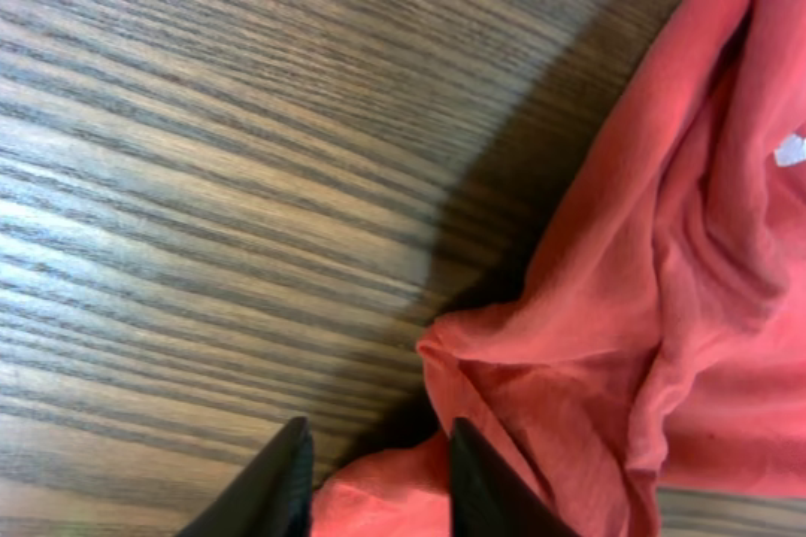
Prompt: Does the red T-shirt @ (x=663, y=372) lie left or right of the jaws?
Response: right

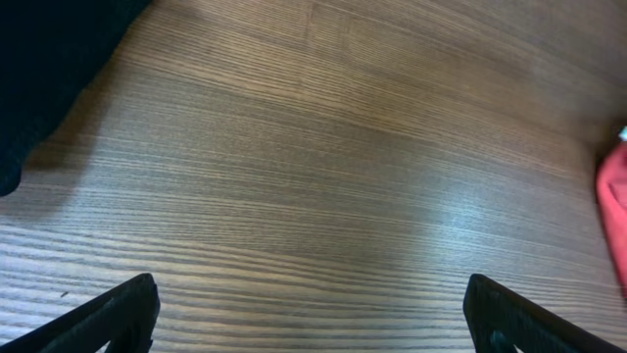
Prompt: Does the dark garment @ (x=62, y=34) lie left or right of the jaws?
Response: left

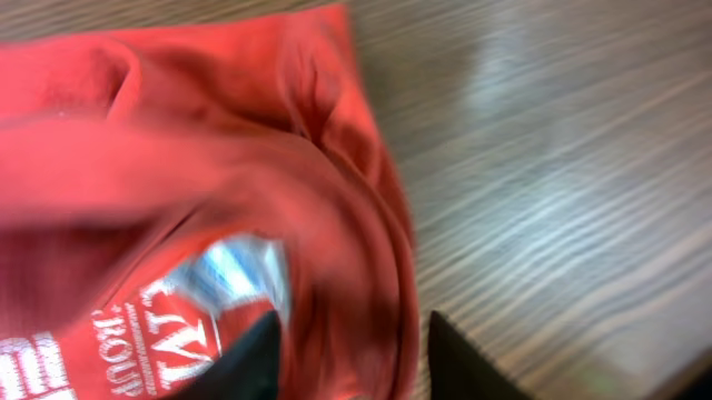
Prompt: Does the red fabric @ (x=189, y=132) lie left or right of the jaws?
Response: left

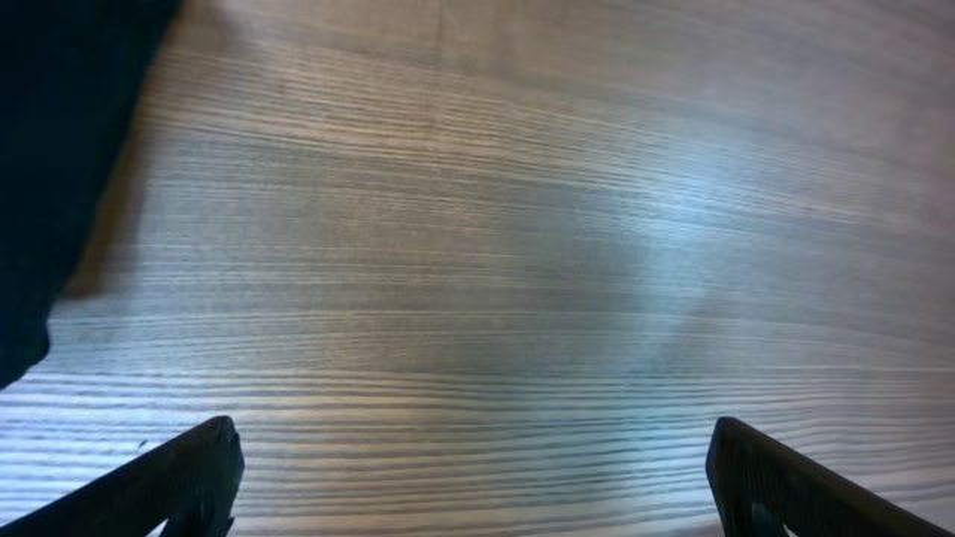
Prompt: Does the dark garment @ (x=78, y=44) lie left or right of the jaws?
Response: left

